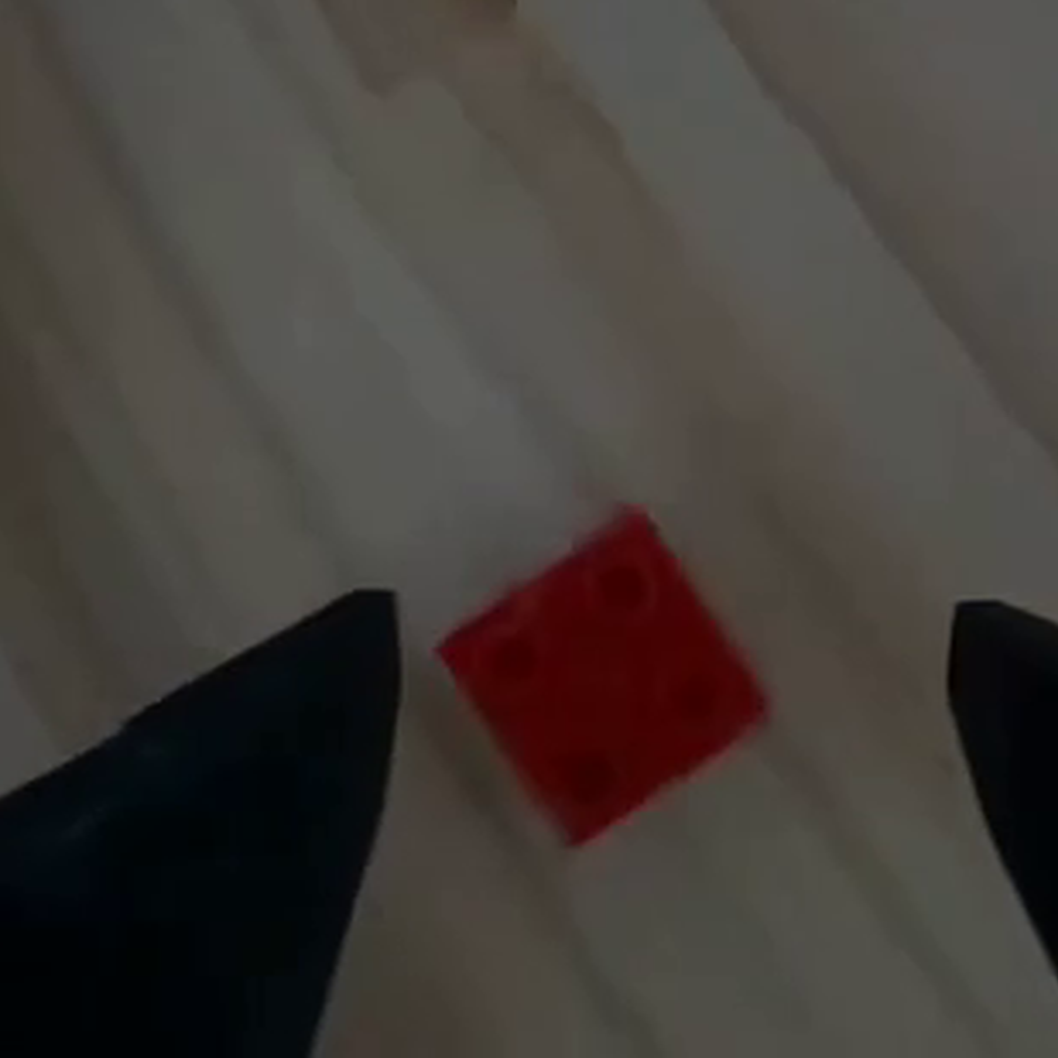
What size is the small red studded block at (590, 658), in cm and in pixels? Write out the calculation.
Physical size ≈ 3.2 cm
Opposite edges: (534, 577), (677, 782)
Size in pixels = √((677 - 534)² + (782 - 577)²) = 250 px
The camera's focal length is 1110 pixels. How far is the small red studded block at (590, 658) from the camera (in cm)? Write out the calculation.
Distance = focal length × physical size / size in pixels = 1110 × 3.2 / 250 = 14.2 cm
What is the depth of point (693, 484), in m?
0.159
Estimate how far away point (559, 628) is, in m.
0.145
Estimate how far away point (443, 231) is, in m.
0.163
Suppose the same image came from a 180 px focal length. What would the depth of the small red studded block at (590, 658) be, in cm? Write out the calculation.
Distance = focal length × physical size / size in pixels = 180 × 3.2 / 250 = 2.3 cm
